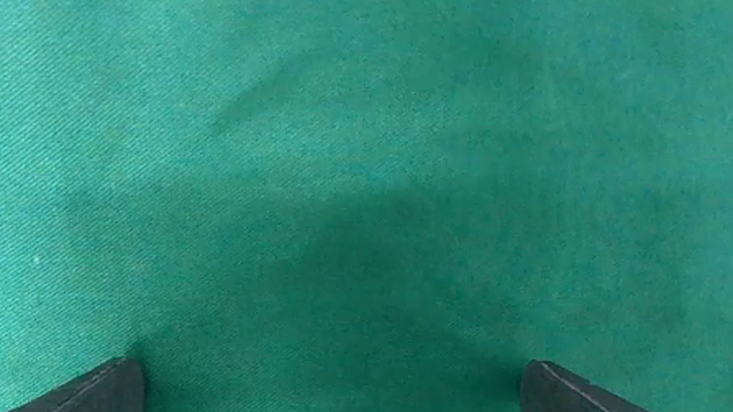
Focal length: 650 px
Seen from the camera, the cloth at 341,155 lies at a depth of 13.3 cm.
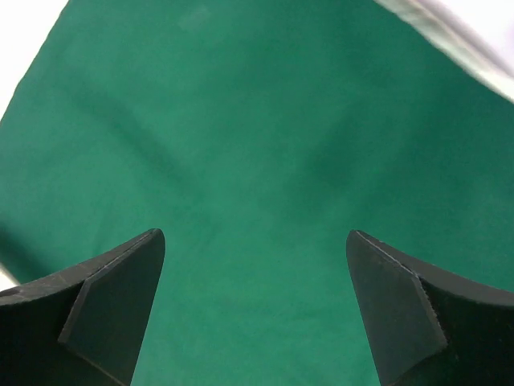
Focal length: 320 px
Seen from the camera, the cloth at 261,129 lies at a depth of 31.0 cm.
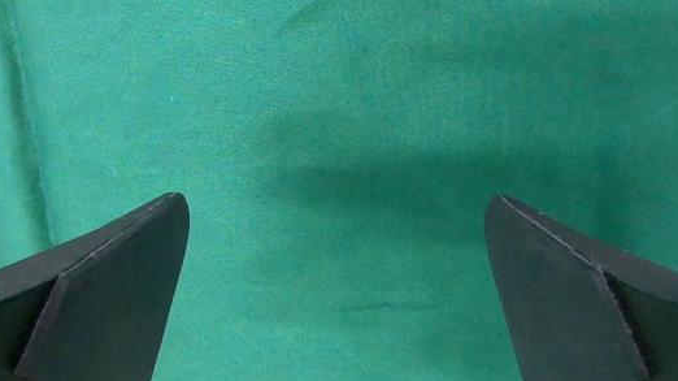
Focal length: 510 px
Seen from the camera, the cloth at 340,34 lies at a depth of 18.1 cm.
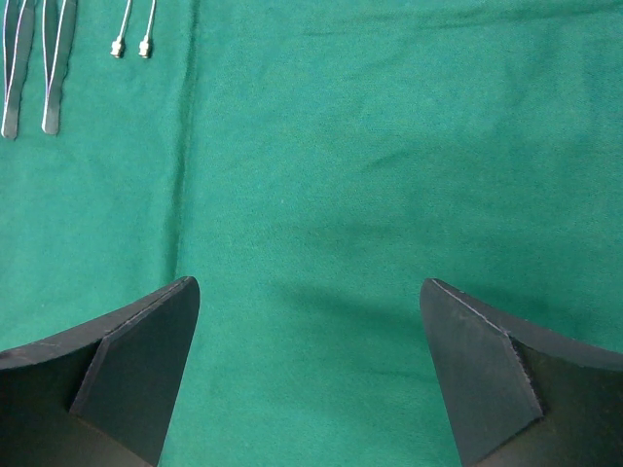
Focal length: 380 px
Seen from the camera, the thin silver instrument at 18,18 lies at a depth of 27.4 cm.
